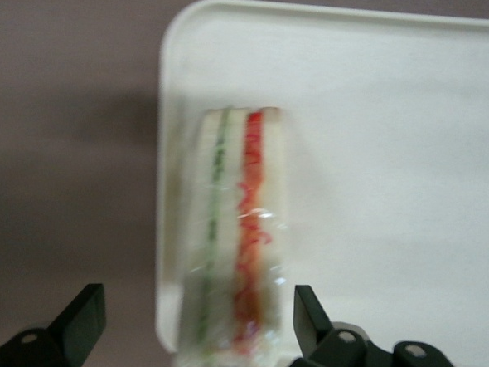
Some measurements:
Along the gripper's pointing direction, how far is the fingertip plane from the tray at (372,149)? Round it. The tray at (372,149) is 6 centimeters ahead.
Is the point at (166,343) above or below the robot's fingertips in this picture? In the picture, the point at (166,343) is below the robot's fingertips.
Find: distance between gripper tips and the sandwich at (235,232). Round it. The fingertips are 3 centimeters from the sandwich at (235,232).
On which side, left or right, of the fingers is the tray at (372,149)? I'm going with right.
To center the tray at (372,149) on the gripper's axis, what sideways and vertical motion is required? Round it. Aligning the claw with the tray at (372,149) in the gripper's frame takes 11 centimeters right and 7 centimeters up.
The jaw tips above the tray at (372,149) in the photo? No.
